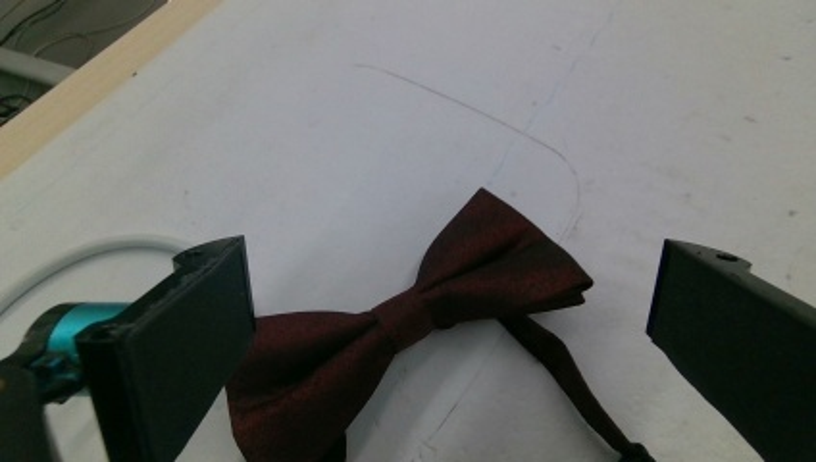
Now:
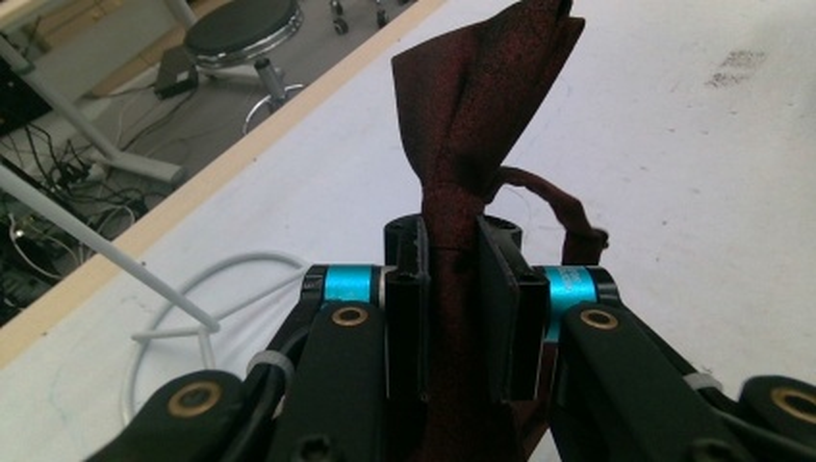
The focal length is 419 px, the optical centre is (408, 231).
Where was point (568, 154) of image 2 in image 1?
[630, 90]
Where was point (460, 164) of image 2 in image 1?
moved
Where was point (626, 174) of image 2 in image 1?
[722, 127]
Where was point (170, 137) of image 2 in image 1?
[63, 31]
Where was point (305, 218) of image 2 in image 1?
[215, 179]
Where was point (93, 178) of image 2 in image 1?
out of view
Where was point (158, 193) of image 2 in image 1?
hidden
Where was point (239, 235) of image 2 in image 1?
[107, 205]
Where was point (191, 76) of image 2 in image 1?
out of view
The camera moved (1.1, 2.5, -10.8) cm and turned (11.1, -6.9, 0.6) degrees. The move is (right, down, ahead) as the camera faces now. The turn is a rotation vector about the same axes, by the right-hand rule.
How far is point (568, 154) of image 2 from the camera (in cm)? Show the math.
In image 1: (630, 90)
Lens distortion: small
With the camera's turn undone = (630, 90) rotated by (-11.1, 6.9, -0.6) degrees = (686, 166)
Disparity in x = 686 − 568 = 118 px
Pixels from centre = 686 − 408 = 278 px
Depth = (focal length × move right − pixels from centre × move ahead) / disparity = (419 × 1.1 − 278 × (-10.8)) / 118 = (460.9 − (-3002.4)) / 118 = 3463.3 / 118 = 29.4 cm
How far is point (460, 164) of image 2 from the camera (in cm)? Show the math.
In image 1: it moved, so can't triangulate
Depth by eye ≈ 9.6 cm
